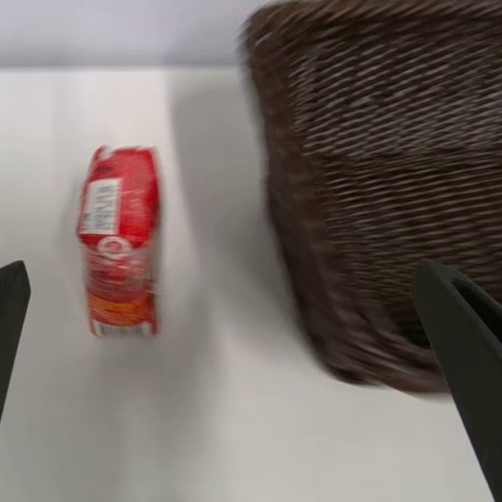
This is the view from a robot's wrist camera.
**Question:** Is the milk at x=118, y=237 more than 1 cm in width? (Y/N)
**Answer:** Y

